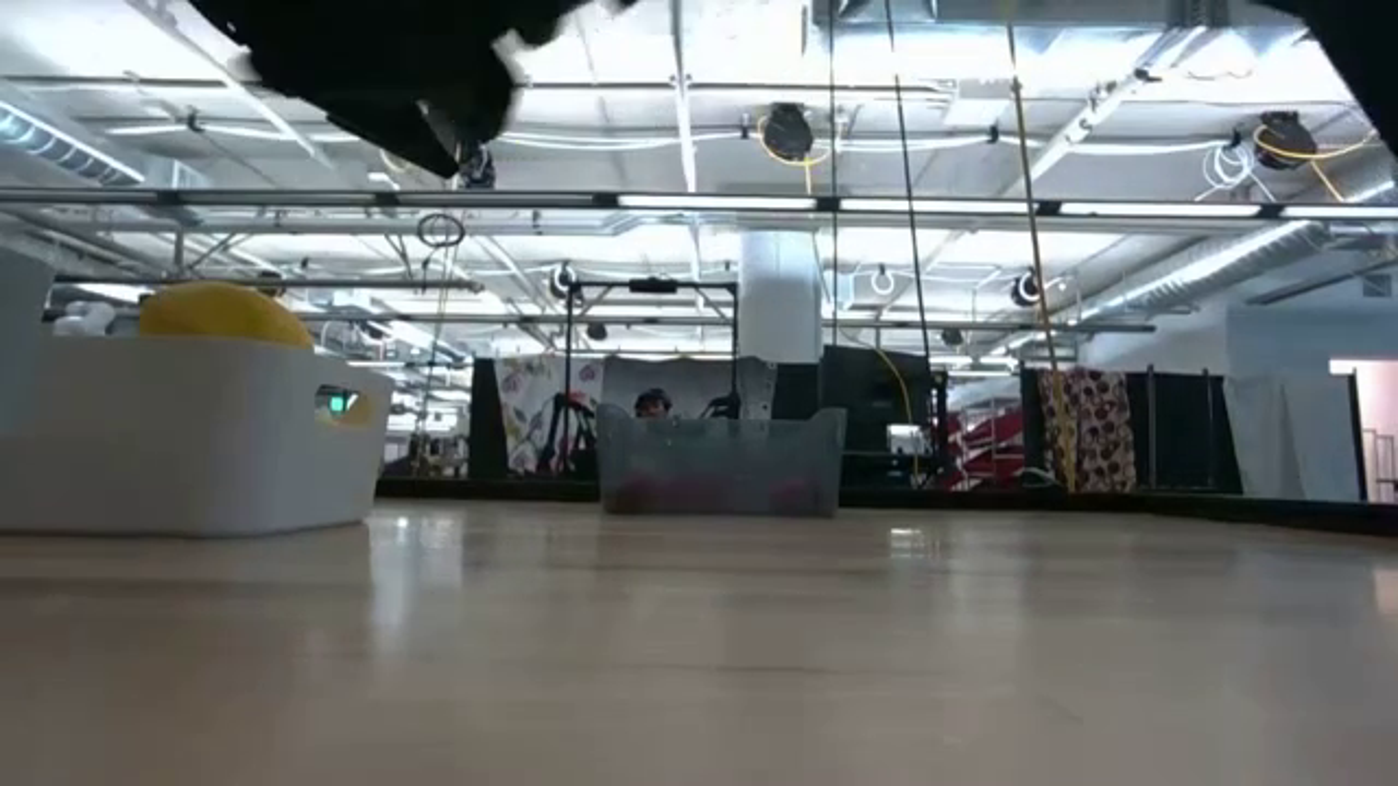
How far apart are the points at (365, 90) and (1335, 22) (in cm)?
45.6
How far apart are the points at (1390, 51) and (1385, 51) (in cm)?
0.2
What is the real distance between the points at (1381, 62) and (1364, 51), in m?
0.009
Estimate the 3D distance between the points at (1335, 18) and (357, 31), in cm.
45.6
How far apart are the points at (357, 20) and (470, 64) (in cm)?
5.9
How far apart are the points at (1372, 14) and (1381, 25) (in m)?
0.007
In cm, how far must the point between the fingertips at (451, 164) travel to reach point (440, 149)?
2.2
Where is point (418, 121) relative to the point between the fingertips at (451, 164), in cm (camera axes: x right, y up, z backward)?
-0.7, 1.3, 2.9
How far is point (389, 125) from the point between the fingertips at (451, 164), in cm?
3.9
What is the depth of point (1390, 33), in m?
0.343
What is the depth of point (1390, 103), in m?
0.360
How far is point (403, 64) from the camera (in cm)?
25.7
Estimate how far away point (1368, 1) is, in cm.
34.2
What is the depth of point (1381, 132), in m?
0.370
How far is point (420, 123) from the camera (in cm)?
36.0
